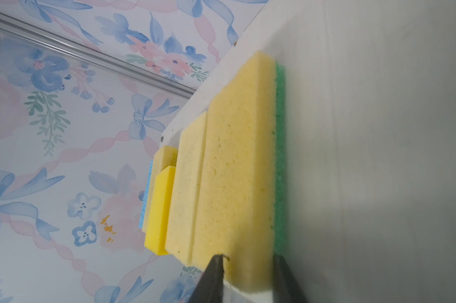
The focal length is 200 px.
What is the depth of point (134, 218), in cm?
64.0
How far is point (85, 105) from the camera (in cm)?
59.5
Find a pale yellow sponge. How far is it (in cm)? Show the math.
Position in the image: (235, 213)
Endpoints: (230, 282), (244, 64)
Size in pixels = sqrt((244 - 230)^2 + (282 - 64)^2) = 218 px
True size ≈ 11.3 cm
Distance from the camera = focal length * true size / size in pixels = 200 * 11.3 / 218 = 10.4 cm
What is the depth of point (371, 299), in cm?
6.6
